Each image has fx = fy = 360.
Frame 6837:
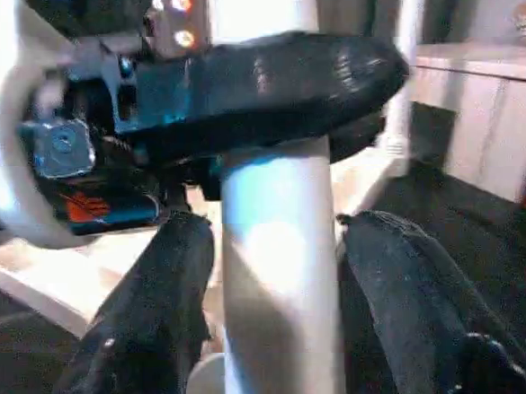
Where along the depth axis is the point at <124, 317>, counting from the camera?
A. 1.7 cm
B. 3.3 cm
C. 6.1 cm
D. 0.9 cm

C

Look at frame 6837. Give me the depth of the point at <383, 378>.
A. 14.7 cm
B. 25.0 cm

B

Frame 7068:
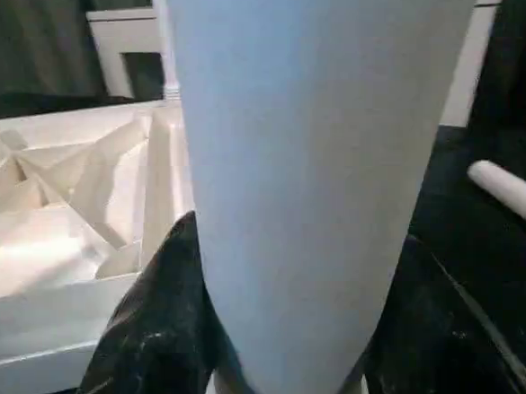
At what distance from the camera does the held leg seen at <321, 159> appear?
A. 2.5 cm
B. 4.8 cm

B

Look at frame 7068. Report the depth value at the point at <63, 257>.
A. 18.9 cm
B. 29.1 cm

B

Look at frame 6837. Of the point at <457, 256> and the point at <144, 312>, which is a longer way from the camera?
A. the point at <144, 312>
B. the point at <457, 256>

B

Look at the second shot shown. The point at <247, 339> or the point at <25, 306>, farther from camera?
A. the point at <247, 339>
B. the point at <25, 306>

B

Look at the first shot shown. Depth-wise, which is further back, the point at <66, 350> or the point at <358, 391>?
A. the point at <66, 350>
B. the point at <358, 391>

A

